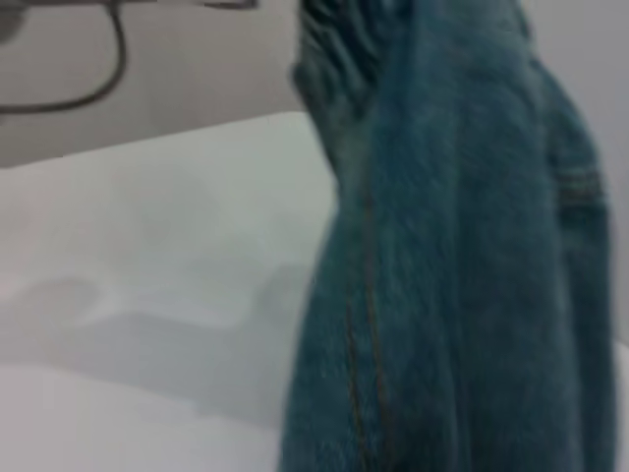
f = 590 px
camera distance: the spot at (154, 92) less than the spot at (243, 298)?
nope

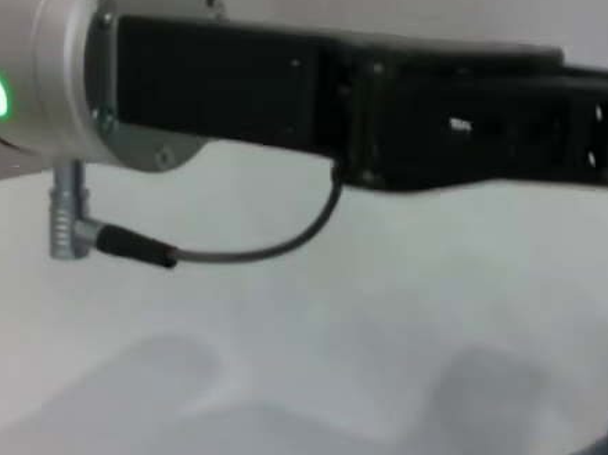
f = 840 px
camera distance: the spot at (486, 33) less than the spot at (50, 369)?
nope

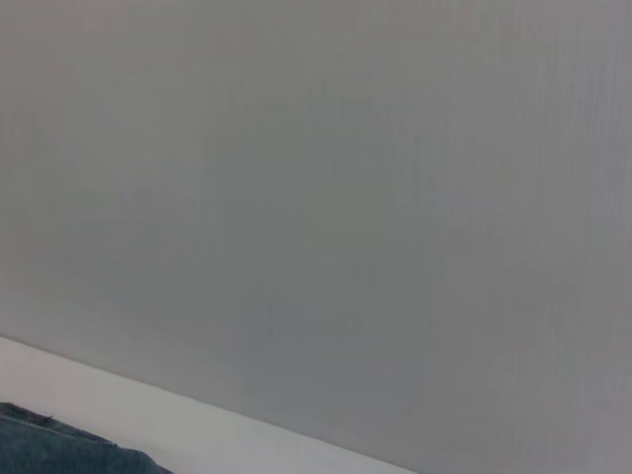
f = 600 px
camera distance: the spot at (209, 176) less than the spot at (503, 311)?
nope

